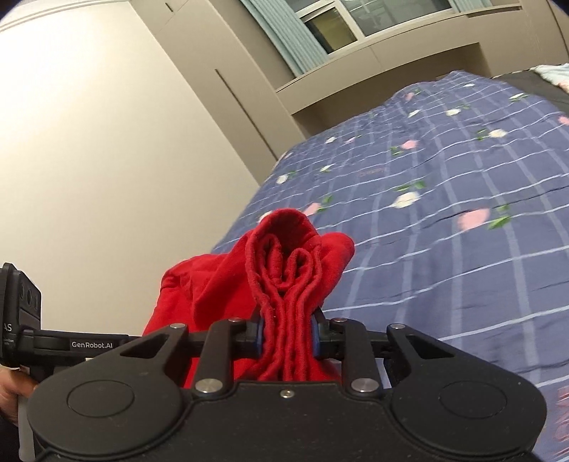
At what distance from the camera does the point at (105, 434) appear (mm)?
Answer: 32 mm
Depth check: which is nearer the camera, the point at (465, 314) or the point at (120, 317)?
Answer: the point at (465, 314)
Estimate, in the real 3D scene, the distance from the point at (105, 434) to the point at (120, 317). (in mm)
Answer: 1317 mm
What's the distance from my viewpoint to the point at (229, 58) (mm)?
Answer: 1444 mm
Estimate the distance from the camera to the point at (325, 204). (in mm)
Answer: 556 mm
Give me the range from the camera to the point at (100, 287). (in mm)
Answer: 1003 mm
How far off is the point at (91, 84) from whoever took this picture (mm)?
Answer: 1023 mm
